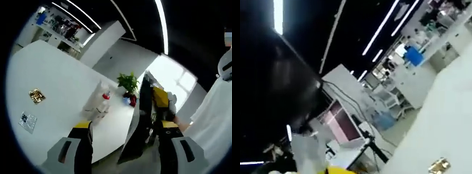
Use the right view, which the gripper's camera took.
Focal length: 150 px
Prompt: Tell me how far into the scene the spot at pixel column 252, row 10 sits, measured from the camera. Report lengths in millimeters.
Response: 1410 mm

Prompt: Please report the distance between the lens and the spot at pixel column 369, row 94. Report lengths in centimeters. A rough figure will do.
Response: 407 cm

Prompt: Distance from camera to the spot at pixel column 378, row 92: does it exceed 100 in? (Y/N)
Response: Y

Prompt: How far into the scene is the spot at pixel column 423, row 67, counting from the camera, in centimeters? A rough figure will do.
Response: 263 cm

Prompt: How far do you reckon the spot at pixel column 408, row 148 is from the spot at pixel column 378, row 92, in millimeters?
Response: 3207 mm

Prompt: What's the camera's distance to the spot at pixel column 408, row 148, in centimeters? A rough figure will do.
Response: 58 cm

